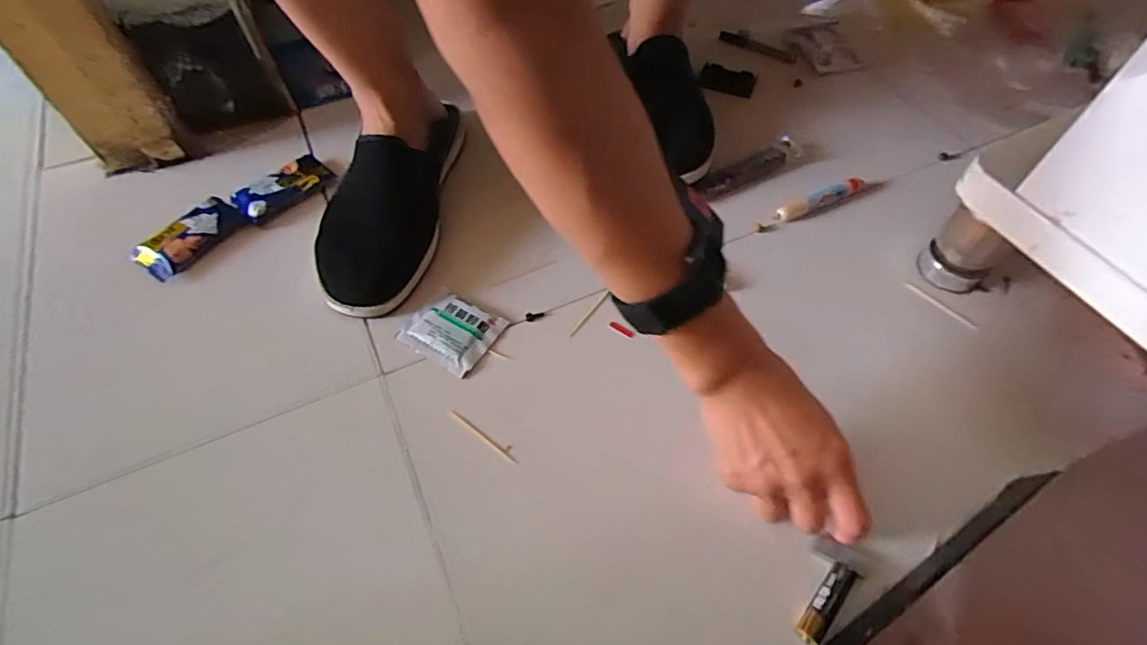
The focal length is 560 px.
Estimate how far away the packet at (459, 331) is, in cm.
43.2
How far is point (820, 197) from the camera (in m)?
0.499
